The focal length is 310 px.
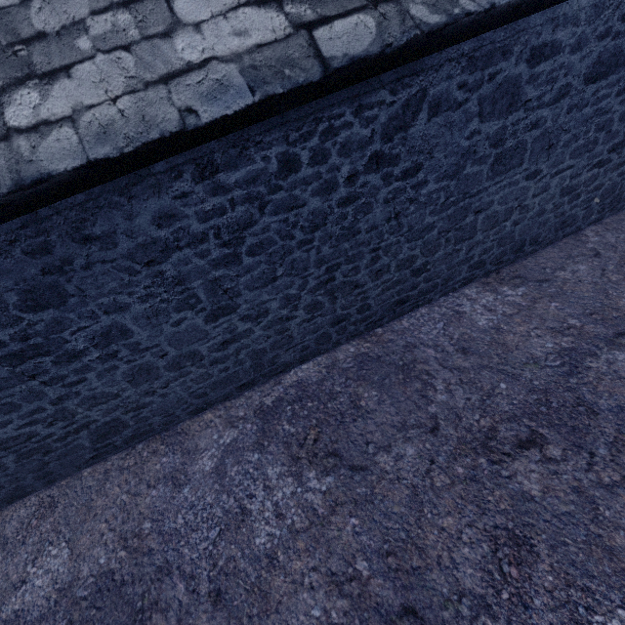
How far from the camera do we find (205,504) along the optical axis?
313cm

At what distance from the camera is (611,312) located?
3.47 meters

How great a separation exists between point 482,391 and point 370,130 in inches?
107

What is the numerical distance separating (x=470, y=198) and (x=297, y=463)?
11.1 ft

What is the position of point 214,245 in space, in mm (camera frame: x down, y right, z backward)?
(-590, -866, -2758)

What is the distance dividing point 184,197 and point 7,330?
183 centimetres

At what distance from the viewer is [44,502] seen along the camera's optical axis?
3.62m

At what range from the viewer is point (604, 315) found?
11.4 feet

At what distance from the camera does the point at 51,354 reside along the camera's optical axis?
2.82 metres

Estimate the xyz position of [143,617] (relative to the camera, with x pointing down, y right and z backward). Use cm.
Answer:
(255, -141, -261)

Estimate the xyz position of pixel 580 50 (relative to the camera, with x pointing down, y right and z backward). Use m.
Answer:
(-2.43, 2.48, -2.89)

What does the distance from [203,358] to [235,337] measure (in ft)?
1.42

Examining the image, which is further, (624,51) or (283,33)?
(624,51)

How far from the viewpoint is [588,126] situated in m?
3.45

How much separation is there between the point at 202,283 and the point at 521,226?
156 inches

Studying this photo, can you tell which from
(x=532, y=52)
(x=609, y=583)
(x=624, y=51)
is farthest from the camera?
(x=624, y=51)

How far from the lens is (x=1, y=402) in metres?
2.92

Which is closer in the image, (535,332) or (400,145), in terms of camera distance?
(400,145)

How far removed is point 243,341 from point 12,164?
2.28 meters

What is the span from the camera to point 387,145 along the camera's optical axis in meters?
2.78

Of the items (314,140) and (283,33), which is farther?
(314,140)

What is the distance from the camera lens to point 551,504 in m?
2.44

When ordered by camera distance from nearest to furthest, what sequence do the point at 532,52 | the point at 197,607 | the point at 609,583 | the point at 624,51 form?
the point at 609,583
the point at 197,607
the point at 532,52
the point at 624,51
